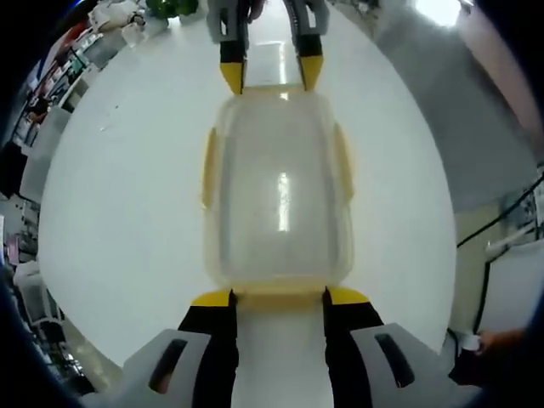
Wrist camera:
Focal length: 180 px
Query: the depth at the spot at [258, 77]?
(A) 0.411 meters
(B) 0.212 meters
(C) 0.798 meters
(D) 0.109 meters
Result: B
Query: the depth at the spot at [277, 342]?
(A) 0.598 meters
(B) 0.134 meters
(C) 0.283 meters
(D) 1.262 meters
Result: B
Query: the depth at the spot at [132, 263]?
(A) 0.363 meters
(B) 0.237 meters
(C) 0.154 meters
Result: C
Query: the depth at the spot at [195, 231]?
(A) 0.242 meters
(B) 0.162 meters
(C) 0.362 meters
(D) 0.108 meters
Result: B
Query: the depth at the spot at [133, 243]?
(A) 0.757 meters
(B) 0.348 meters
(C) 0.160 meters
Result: C
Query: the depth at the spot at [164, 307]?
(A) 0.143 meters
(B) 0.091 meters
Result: A
